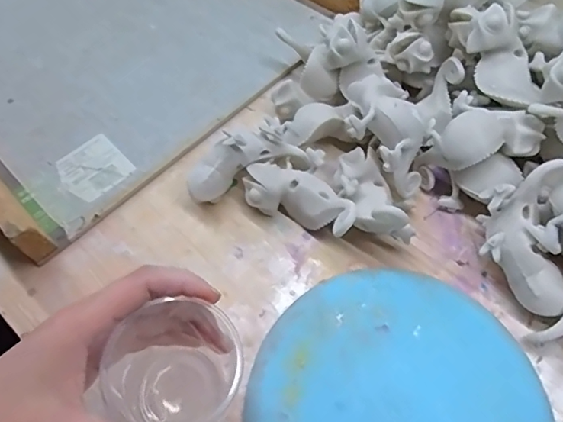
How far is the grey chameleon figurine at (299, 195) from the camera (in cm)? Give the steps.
Endpoints: (243, 177), (355, 218)
Real span ~ 9.3 cm
Span in pixels = sqrt((355 - 243)**2 + (218 - 177)**2) = 119 px
Focal length ~ 470 px
Distance from the camera = focal length * real span / span in pixels = 470 * 9.3 / 119 = 36.7 cm
